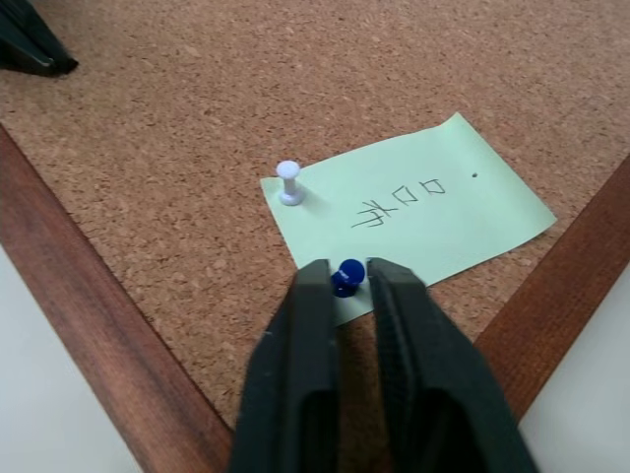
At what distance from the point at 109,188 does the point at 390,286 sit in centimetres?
8.8

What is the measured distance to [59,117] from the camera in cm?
12.9

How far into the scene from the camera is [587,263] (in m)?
0.109

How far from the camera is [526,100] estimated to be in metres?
0.145

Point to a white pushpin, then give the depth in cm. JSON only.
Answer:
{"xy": [287, 181], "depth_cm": 10.9}

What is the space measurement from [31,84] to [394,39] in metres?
0.139

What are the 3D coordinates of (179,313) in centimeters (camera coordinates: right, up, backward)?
(-3.3, -2.0, -9.8)

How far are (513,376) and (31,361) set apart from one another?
11.6 centimetres

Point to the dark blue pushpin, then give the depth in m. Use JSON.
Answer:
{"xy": [345, 277], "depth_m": 0.097}

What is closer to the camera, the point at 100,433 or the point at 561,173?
the point at 100,433

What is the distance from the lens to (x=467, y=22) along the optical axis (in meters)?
0.167

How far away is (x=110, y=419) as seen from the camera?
8.4 centimetres

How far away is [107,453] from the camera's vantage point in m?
0.083

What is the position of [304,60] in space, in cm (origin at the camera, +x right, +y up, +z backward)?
(-0.2, 6.8, -14.9)

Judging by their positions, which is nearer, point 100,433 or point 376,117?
point 100,433

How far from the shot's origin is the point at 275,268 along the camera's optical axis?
10.6 centimetres

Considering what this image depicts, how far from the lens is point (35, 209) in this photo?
109 millimetres

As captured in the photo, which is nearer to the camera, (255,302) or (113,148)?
(255,302)

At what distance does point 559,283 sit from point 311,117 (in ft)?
0.302

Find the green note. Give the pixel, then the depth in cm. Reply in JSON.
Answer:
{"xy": [409, 211], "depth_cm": 11.6}
